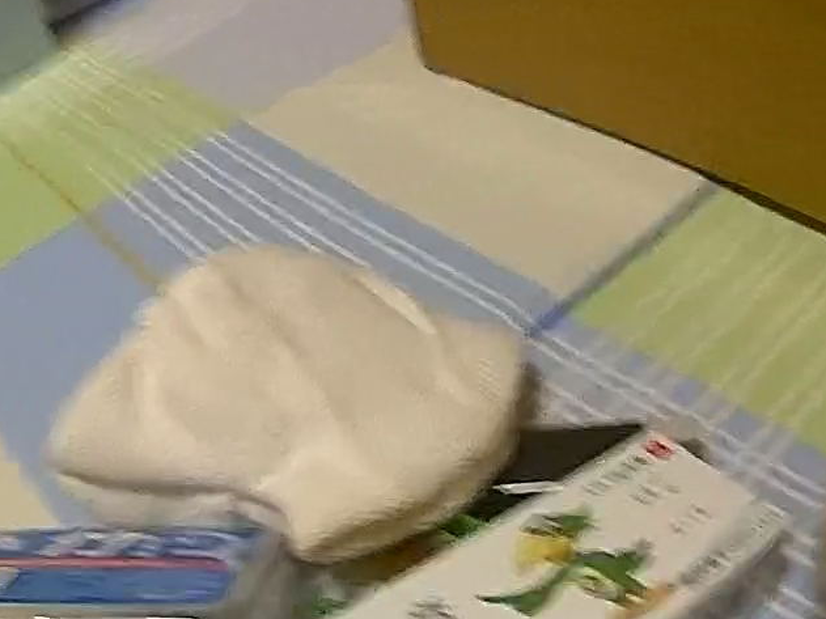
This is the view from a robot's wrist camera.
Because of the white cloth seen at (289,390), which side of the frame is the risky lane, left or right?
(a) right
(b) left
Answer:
b
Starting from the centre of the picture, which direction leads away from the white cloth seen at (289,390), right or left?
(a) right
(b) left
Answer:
a
